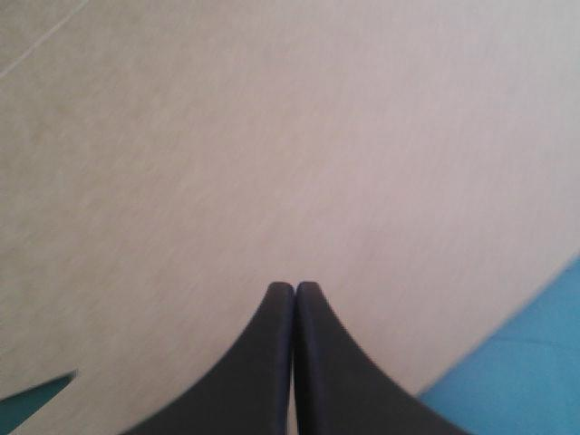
**Question:** Next: the point at (530, 380) or the point at (91, 60), which is closer to the camera?
**Answer:** the point at (530, 380)

**Question:** Does the point at (166, 53) or the point at (180, 366) sit farther from the camera?
**Answer:** the point at (166, 53)

**Question:** Estimate the camera's range to the point at (158, 395).
**Answer:** about 20.8 cm

**Question:** What is the distance between the point at (530, 380) and the point at (91, 60), measured point to point?
**Answer:** about 28.8 cm

